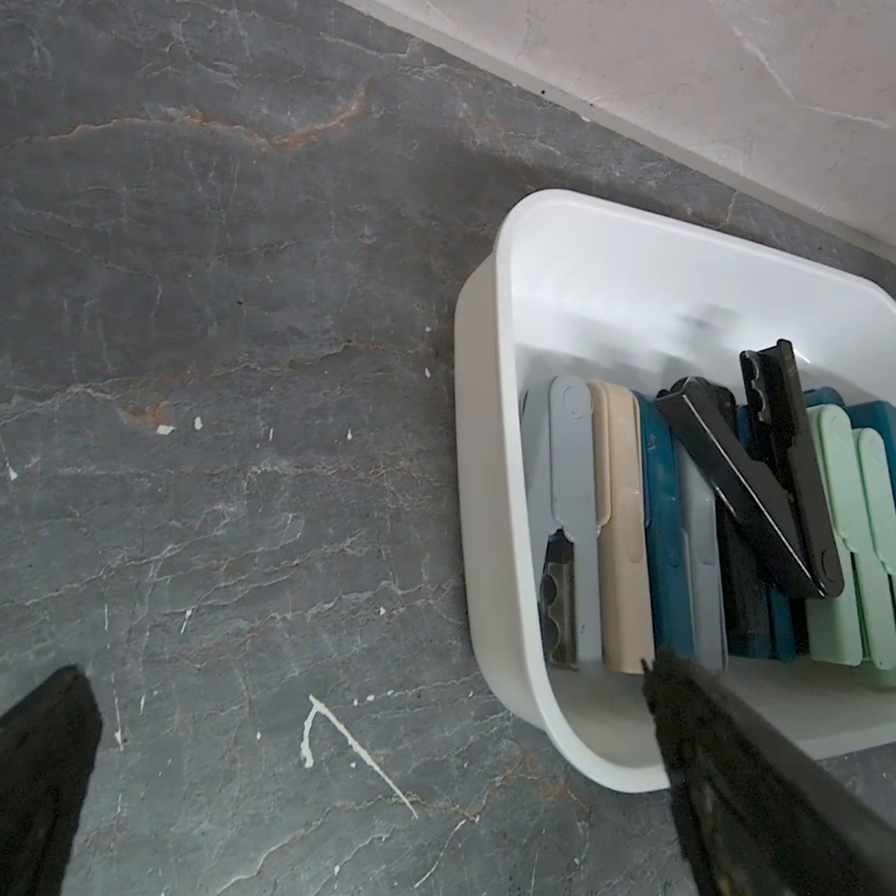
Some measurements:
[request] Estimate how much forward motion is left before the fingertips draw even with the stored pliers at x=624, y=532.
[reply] I'd say 16.7 cm.
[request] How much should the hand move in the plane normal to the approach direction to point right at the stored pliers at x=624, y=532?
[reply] In the end effector's frame, pointing the fingers straight at the stored pliers at x=624, y=532 calls for a shift of 12.6 cm to the right and 10.8 cm down.
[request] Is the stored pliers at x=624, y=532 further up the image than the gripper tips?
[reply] Yes.
